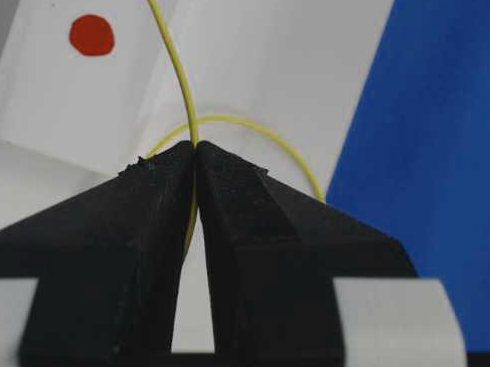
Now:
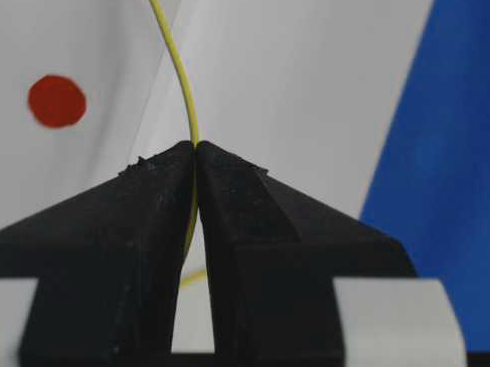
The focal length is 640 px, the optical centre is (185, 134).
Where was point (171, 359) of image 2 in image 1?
on the gripper
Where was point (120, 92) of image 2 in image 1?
out of view
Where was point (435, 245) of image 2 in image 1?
[448, 49]
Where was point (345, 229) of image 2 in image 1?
on the gripper
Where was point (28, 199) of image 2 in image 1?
out of view
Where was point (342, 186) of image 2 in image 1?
out of view
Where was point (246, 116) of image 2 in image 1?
out of view
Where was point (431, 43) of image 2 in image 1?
out of view
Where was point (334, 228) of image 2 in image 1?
on the gripper
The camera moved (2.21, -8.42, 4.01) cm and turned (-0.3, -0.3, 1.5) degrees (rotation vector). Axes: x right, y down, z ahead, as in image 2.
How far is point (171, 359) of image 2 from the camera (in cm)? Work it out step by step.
In image 1: it moves with the camera, so can't triangulate
Estimated depth ≈ 7.1 cm
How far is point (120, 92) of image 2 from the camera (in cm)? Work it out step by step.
In image 1: out of view, so can't triangulate
Estimated depth ≈ 19.2 cm
